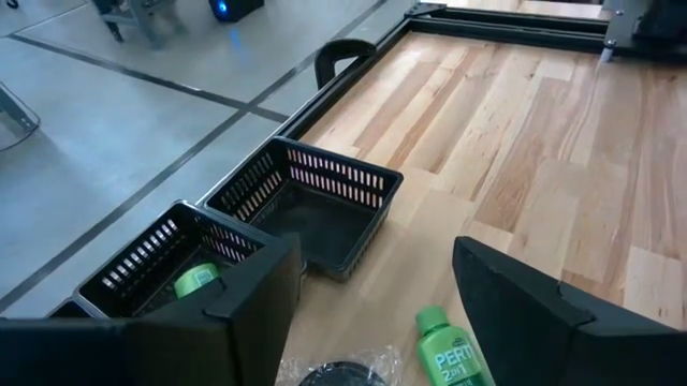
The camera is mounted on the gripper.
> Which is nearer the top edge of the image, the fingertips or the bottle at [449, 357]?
The fingertips are closer to the top edge than the bottle at [449, 357].
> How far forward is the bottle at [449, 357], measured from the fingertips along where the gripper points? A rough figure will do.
Approx. 3 in.
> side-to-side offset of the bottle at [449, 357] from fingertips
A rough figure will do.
2 in to the right, approximately.
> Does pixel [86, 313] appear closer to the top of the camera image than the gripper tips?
No.
